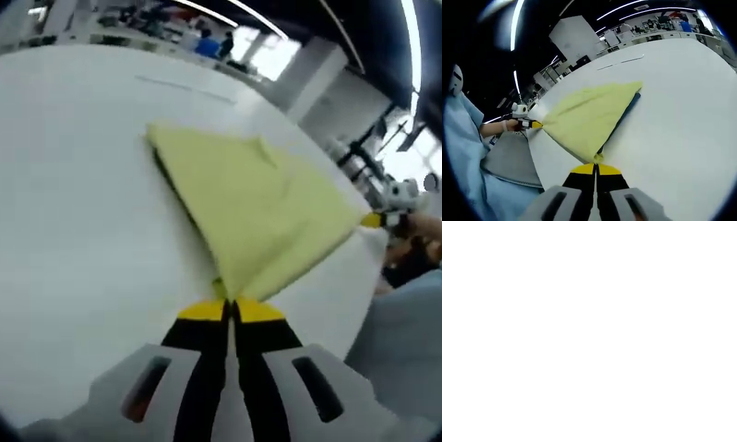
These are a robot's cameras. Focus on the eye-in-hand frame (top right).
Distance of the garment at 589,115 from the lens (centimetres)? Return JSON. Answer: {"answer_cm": 21.7}
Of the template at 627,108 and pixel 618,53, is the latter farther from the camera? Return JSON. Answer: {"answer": true}
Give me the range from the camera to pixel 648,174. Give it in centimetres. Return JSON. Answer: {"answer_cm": 8.3}
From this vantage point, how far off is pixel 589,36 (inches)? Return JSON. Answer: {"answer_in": 95.2}
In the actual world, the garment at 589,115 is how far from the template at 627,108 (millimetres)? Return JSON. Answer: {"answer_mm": 84}
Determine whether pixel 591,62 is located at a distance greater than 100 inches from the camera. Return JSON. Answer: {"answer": false}
